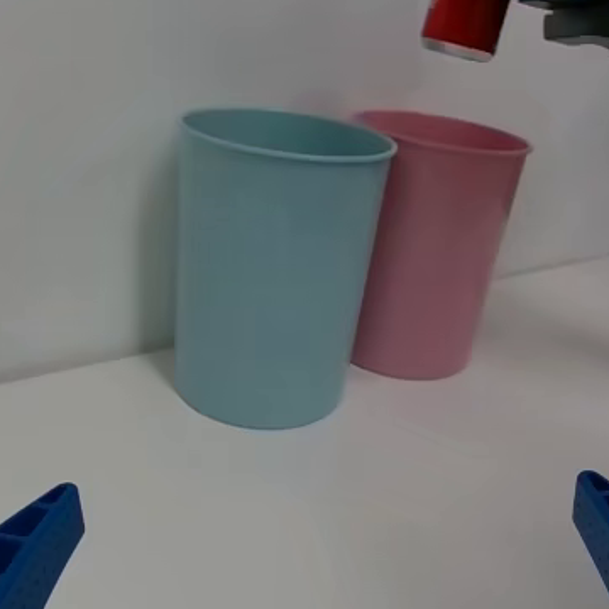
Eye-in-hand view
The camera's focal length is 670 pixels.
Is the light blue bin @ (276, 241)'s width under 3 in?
no
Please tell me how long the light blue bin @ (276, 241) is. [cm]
Measured end to end, the light blue bin @ (276, 241) is approximately 26.6 cm.
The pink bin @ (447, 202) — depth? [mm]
The estimated depth of the pink bin @ (447, 202) from the camera is 526 mm.
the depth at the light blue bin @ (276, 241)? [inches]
Looking through the camera, the light blue bin @ (276, 241) is about 17.3 in away.
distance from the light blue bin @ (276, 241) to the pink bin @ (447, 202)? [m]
The segment joining the light blue bin @ (276, 241) and the pink bin @ (447, 202) has a length of 0.159 m.
